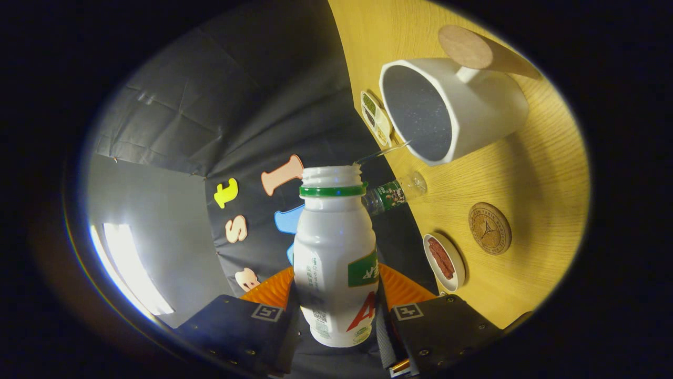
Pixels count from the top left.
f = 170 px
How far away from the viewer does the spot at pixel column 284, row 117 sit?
about 92.1 cm
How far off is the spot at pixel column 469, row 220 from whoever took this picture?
about 23.8 cm
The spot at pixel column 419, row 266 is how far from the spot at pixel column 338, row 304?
about 78.6 cm
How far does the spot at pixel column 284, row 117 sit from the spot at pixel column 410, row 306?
about 112.9 cm
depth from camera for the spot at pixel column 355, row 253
about 8.5 cm
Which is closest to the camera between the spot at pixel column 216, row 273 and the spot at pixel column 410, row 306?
the spot at pixel column 410, row 306
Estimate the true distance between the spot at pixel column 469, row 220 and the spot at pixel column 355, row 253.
about 26.4 cm
